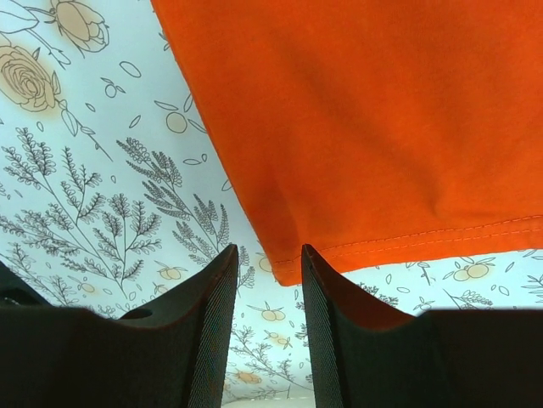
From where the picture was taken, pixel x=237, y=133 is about 13.5 centimetres away.
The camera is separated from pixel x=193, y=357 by 6.5 centimetres.
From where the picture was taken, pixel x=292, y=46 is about 11.3 centimetres away.
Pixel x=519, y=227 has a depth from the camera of 14.4 centimetres.
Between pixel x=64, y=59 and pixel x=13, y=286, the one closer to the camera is pixel x=64, y=59.
